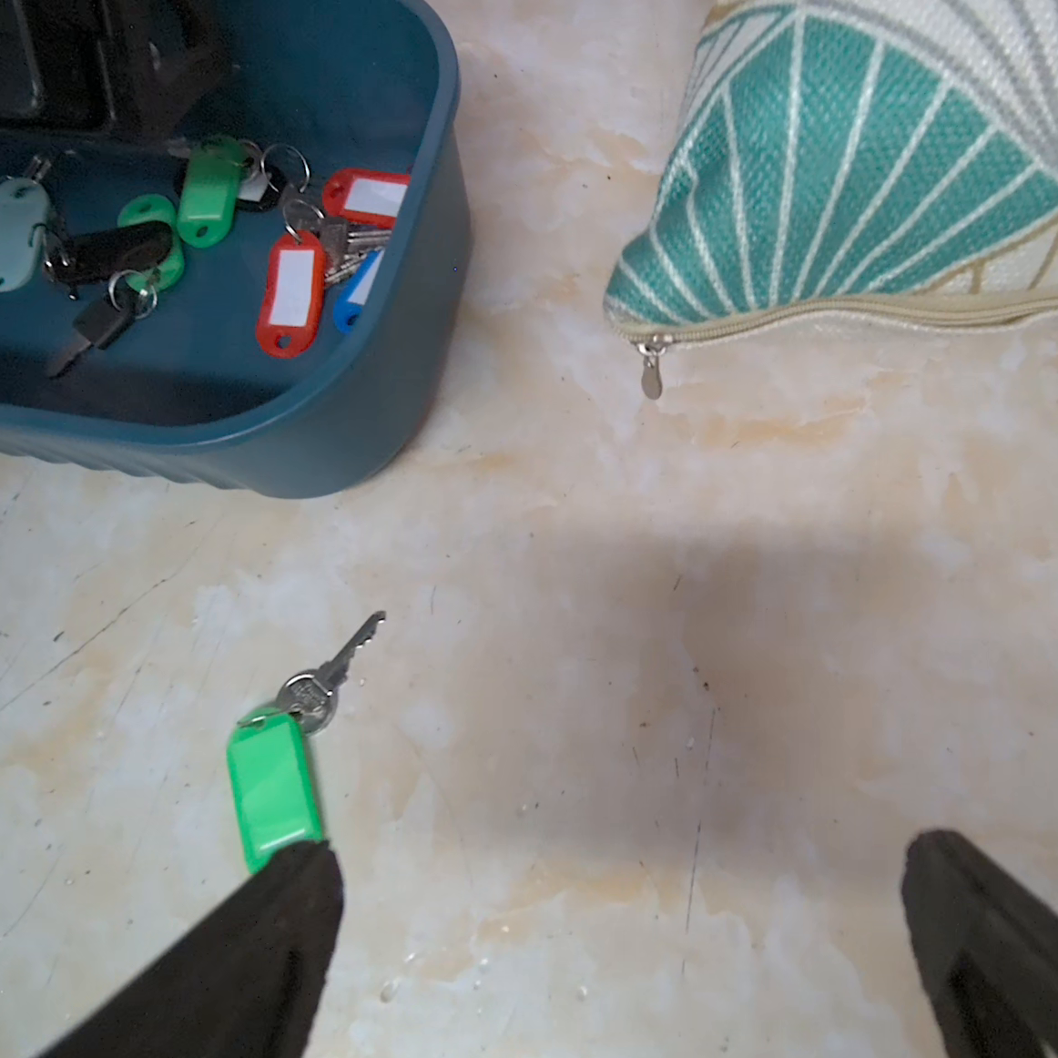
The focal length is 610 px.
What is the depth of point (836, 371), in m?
0.23
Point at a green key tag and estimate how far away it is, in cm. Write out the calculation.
Pixel: (218, 157)
Endpoints: (192, 246), (228, 137)
Size in pixels = √((228 - 192)² + (246 - 137)²) = 115 px
True size ≈ 5.0 cm
Depth = focal length · true size / size in pixels = 610 · 5.0 / 115 = 26.5 cm
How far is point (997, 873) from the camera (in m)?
0.09
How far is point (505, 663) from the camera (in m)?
0.20
